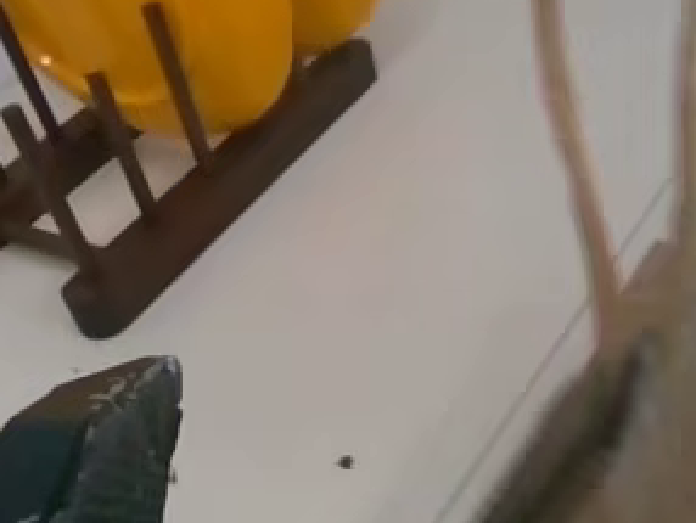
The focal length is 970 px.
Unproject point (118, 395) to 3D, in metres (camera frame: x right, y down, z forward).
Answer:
(-0.021, 0.012, 0.087)

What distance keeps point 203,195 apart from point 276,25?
0.246 feet

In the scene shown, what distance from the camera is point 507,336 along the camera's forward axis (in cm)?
32.3

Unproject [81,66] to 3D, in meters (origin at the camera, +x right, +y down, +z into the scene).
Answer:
(-0.122, -0.089, 0.447)

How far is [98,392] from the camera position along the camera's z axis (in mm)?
88

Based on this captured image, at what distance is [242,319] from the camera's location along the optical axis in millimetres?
359

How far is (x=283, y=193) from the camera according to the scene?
420 mm

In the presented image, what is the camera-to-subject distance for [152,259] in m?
0.380

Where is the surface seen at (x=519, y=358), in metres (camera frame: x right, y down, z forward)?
(0.056, 0.032, 0.314)

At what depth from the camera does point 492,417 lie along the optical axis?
296 millimetres

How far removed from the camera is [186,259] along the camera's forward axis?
0.392 m

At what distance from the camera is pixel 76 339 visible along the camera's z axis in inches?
14.76

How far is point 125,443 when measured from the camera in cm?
8.4

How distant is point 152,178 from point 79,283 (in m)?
0.088
